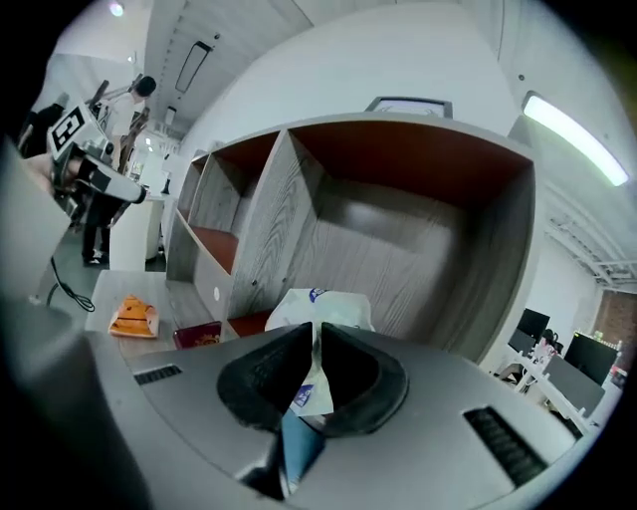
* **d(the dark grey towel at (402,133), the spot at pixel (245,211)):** Can't see any dark grey towel.
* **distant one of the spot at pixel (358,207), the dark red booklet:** The dark red booklet.
